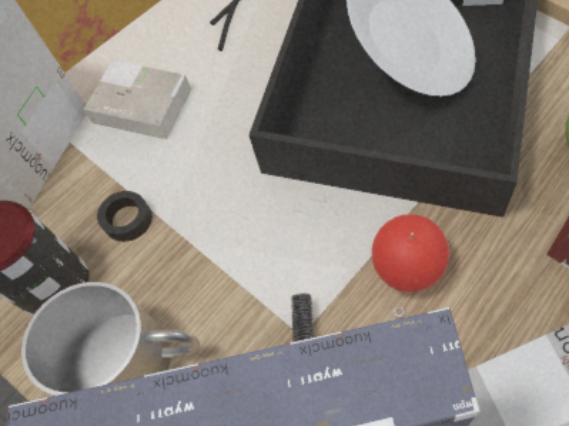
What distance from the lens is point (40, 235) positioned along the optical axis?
57.5 cm

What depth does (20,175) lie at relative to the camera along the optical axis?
2.255ft

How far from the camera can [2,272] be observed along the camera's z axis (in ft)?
1.823

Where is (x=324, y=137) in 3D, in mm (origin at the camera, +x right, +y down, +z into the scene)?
(44, -83, 705)

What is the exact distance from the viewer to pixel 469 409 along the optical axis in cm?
28.9

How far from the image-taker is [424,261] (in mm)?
565

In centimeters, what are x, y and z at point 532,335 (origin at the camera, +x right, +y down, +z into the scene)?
(23.2, 11.6, 58.3)

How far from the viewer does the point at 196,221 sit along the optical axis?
0.683 m

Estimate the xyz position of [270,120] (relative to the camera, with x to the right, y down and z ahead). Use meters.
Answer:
(-0.014, -0.096, 0.667)

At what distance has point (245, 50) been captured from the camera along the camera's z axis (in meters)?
0.776

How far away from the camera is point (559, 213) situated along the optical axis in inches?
24.87

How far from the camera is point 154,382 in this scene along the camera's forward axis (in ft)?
1.037

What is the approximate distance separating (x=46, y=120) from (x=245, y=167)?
0.205m
